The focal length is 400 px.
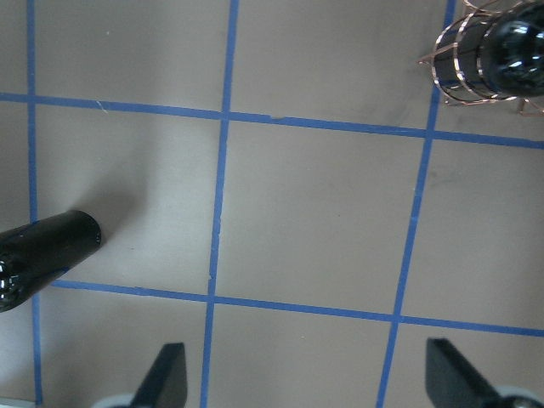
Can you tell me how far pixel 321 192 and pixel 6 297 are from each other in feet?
1.13

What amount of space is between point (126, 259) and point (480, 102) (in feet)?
1.55

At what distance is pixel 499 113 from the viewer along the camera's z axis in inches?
18.20

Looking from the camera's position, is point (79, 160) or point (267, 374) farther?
point (267, 374)

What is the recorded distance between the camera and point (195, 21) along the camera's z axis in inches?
18.03

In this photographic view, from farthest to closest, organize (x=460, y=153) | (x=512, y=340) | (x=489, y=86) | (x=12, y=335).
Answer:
(x=12, y=335) > (x=512, y=340) > (x=460, y=153) > (x=489, y=86)

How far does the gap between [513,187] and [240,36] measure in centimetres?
37.4

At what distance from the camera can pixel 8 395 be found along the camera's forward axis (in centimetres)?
57.3

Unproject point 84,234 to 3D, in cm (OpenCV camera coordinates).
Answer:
(-22.9, 3.6, 47.8)

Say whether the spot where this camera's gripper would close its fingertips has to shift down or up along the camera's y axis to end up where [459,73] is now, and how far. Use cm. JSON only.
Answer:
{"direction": "up", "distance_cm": 17.9}

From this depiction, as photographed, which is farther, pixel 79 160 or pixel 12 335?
pixel 12 335

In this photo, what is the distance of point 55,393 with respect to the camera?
569 millimetres

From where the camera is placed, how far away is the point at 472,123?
466 mm

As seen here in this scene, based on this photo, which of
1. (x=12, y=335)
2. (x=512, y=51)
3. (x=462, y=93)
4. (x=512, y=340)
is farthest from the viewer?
(x=12, y=335)

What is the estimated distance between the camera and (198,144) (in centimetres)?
48.7

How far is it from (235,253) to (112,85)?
10.07 inches

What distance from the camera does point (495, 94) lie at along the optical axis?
1.127ft

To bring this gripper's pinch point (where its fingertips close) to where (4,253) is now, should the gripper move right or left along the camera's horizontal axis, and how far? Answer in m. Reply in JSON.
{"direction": "left", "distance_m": 0.260}

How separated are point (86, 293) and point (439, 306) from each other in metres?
0.47

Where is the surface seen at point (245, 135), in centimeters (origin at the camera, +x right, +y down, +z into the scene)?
(-3.5, -8.4, 48.2)

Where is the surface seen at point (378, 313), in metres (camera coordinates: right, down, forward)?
(0.138, 0.144, 0.520)

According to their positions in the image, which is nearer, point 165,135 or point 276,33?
point 276,33

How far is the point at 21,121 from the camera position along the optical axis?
49.3 centimetres

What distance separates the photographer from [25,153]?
0.50 metres

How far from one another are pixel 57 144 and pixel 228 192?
0.22m

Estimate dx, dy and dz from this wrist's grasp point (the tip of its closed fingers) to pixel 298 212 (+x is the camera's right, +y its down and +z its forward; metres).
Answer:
(0.020, -0.048, 0.338)

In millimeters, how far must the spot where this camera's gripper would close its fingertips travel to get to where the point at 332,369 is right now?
421
